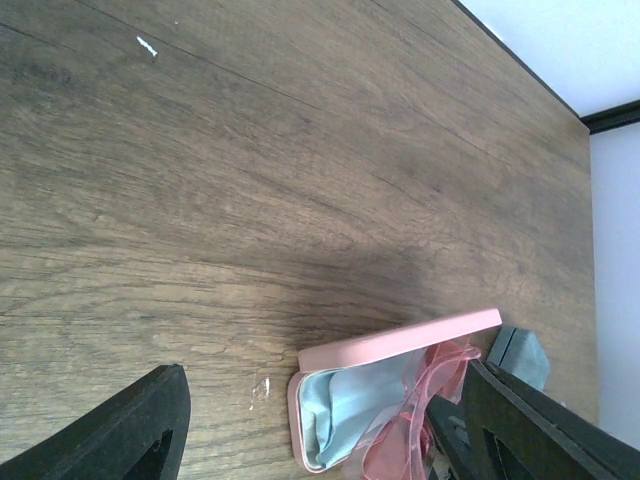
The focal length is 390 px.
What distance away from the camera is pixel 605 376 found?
2.166 feet

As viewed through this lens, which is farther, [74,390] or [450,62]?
[450,62]

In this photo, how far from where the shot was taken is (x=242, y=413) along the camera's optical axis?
10.13 inches

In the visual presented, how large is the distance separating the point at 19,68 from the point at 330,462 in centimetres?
30.2

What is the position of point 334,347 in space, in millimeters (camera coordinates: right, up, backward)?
(6, -62, -235)

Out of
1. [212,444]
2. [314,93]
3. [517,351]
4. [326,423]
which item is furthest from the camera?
[517,351]

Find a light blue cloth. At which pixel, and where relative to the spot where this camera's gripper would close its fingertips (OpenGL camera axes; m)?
(345,405), offset (0.016, -0.091, -0.207)

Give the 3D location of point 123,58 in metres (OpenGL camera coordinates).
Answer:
(-0.121, 0.112, -0.234)

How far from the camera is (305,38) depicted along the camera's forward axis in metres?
0.323

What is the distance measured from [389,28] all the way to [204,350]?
1.144ft

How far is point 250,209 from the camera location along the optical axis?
27.6 centimetres

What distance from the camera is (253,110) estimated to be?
0.285m

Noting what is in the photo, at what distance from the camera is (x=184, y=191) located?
0.249 m

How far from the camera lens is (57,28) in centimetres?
21.4

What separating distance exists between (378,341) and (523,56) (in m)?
0.579

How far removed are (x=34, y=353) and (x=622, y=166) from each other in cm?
87.9

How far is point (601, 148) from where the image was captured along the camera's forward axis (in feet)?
2.426

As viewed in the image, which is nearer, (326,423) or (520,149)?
(326,423)
